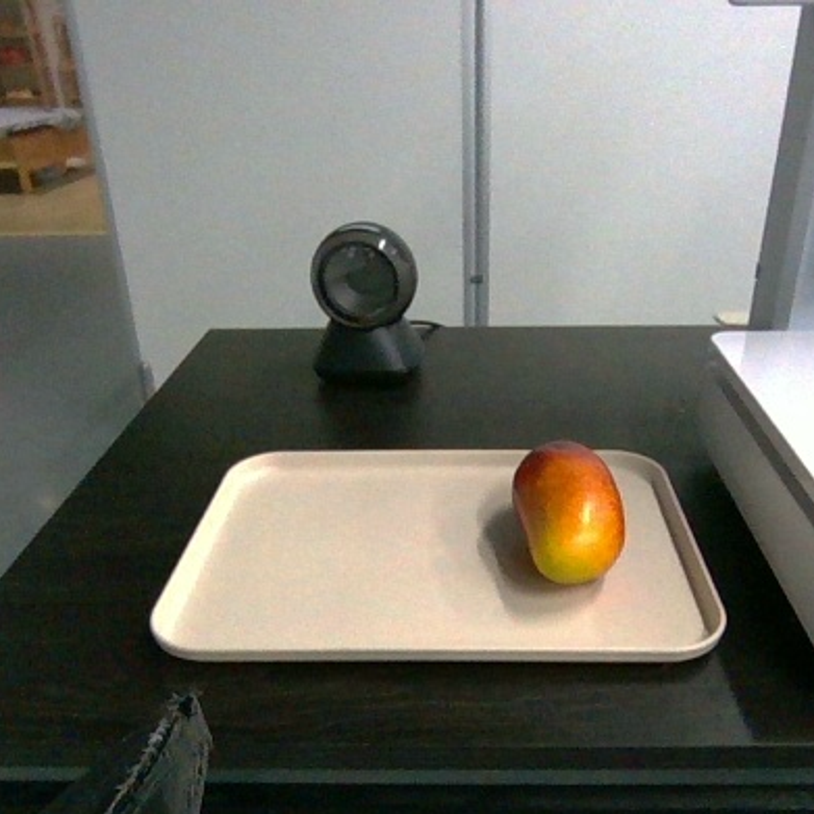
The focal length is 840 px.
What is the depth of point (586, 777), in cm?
39.1
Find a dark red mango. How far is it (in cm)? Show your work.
Position in the image: (569, 511)
Endpoints: (522, 529), (621, 496)
Size in the image = sqrt((621 - 522)**2 + (529 - 496)**2) = 104 px
Actual size ~ 5.8 cm
Depth = focal length * actual size / size in the image = 840 * 5.8 / 104 = 46.8 cm
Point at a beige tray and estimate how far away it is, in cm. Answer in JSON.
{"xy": [344, 586], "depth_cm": 48.2}
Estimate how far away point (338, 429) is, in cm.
67.0
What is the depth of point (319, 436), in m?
0.66
